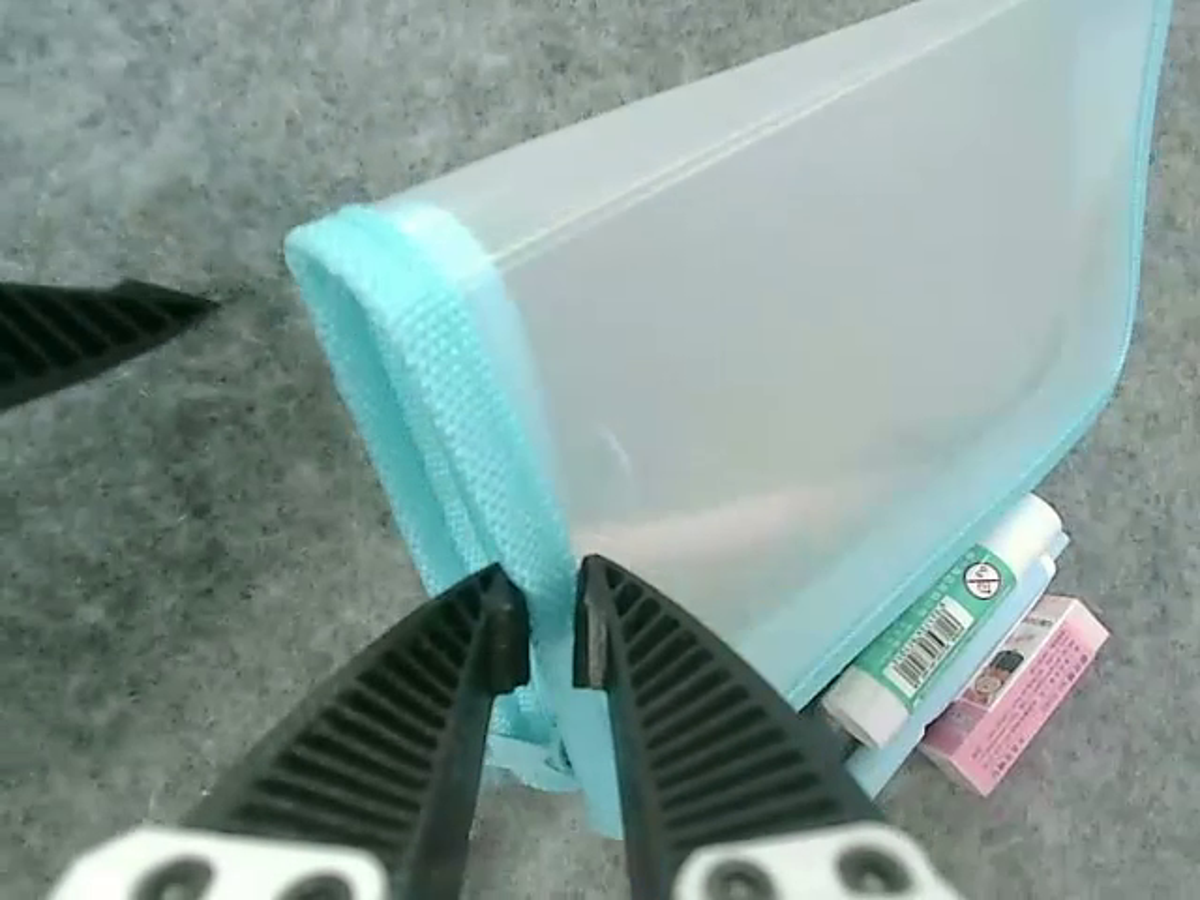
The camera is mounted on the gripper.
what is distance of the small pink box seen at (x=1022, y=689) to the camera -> Roughly 0.232 metres from the viewpoint.
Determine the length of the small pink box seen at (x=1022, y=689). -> Roughly 0.060 metres.
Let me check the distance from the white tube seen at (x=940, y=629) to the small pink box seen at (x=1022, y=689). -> 0.029 metres or so.
